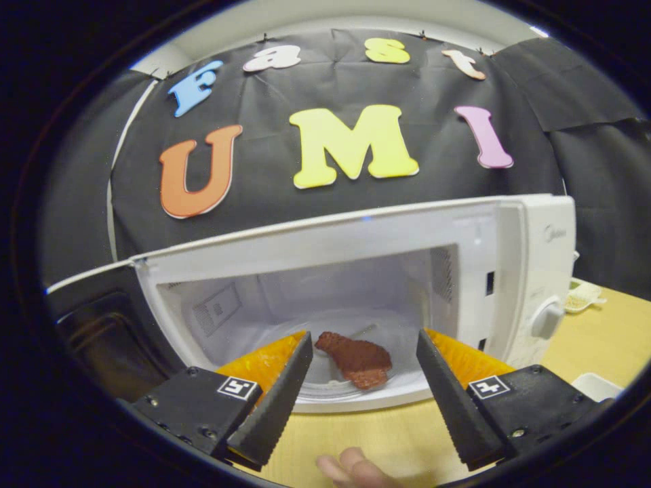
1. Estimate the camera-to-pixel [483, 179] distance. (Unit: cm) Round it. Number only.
53
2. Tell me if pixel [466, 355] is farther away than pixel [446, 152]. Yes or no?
no
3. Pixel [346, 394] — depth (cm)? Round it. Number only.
19
